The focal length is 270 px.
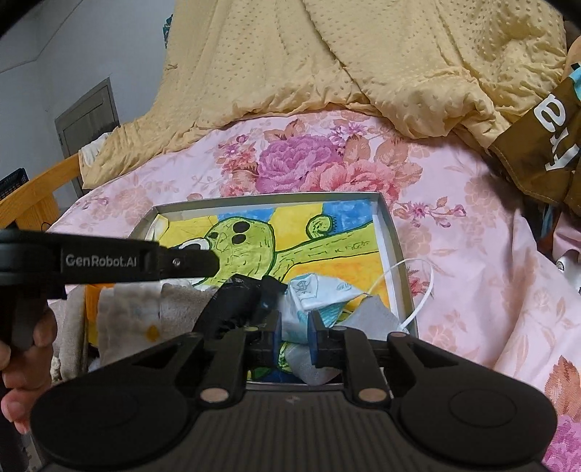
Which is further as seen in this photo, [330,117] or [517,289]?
[330,117]

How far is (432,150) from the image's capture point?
34.9cm

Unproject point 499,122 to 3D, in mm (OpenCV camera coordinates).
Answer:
(291, -183, 265)

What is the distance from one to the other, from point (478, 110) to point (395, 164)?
0.155 meters

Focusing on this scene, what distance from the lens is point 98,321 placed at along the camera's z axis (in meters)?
0.182

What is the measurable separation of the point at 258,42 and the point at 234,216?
466mm

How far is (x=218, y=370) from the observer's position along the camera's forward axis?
6.6 centimetres

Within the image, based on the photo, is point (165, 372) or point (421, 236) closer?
point (165, 372)

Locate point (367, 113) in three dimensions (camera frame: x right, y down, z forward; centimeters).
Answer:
(12.6, -23.8, 40.7)

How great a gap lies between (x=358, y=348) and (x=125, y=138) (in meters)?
0.756

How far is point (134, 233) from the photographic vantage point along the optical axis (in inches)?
13.81

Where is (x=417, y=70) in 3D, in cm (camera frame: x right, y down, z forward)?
(22.0, -32.4, 36.3)

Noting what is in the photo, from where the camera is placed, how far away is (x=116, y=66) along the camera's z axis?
931mm

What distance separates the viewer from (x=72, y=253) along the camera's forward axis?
0.248 ft

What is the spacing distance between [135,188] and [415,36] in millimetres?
663

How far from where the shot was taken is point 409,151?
35.9 cm

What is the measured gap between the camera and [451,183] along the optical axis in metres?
0.329

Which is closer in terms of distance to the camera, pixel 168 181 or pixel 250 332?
pixel 250 332

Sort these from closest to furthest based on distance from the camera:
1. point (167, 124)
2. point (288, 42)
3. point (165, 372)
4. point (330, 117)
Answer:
point (165, 372) < point (330, 117) < point (288, 42) < point (167, 124)

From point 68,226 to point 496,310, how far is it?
1.901 ft

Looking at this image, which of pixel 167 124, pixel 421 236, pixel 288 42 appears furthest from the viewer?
pixel 167 124

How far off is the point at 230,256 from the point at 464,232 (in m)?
0.294

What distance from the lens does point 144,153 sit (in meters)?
0.522
